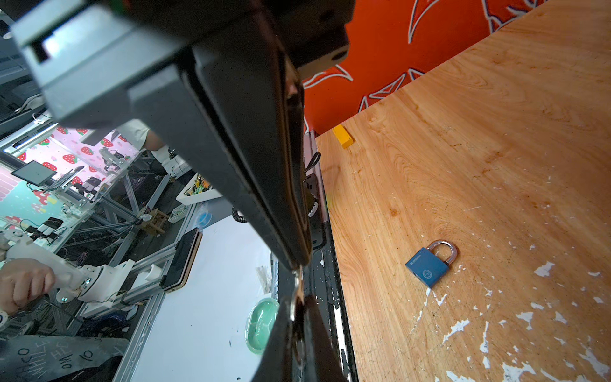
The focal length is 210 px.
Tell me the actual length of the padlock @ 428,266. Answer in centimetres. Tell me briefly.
At its longest, the padlock @ 428,266 measures roughly 6.5 cm.
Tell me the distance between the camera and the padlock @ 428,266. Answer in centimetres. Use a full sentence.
Along the camera's viewing axis, the padlock @ 428,266 is 27.9 cm out.
